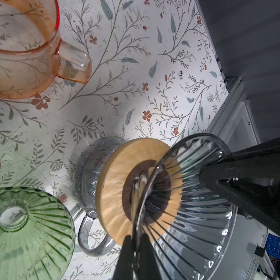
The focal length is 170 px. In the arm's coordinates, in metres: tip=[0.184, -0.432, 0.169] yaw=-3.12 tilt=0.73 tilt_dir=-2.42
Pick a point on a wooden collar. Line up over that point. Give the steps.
Wooden collar: pixel (115, 178)
Where the gripper would land: (98, 215)
Offset right in the image ≈ 0.016 m
Offset up in the image ≈ 0.027 m
Image right, in the arm's axes = (cos(yaw), sin(yaw)) = (cos(-3.12), sin(-3.12)) = (-1.000, -0.022)
Image up, in the arm's axes = (-sin(yaw), cos(yaw)) = (0.022, -1.000)
Move = offset right × image right + offset up × image up = 0.016 × (-1.000, -0.022) + 0.027 × (0.022, -1.000) = (-0.015, -0.027) m
Goal = tip + move = (0.184, -0.432) + (-0.015, -0.027) = (0.169, -0.459) m
Length of the move = √((-0.015)² + (-0.027)²) = 0.031 m
Lined up already (within 0.02 m)? 0.031 ≥ 0.02, so no
